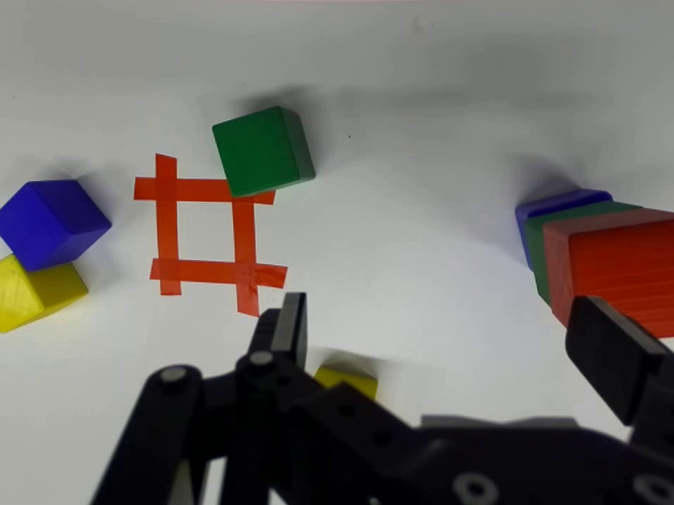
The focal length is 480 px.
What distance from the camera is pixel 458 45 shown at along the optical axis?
1.083ft

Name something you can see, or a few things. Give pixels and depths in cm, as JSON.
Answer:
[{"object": "tape", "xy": [208, 271], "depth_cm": 39.2}]

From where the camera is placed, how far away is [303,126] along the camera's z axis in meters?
0.358

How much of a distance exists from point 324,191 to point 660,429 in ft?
0.974

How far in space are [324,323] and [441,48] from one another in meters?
0.221

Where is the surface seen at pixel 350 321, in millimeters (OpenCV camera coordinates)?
(11, 54, 378)

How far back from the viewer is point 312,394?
10.3 centimetres

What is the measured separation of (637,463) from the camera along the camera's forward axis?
0.245 feet

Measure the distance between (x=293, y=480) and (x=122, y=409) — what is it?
0.387m

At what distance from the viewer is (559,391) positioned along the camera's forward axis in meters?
0.359

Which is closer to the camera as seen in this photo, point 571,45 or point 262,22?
point 571,45

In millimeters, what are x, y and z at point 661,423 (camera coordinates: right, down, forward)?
(59, 31, 88)

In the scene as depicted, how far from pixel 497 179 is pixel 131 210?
28.8 cm

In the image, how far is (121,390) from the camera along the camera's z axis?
16.78 inches

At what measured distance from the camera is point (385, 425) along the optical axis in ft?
0.286

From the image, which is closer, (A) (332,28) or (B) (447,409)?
(A) (332,28)

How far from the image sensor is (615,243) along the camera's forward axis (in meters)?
0.197

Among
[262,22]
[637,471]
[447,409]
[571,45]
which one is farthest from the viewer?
[447,409]
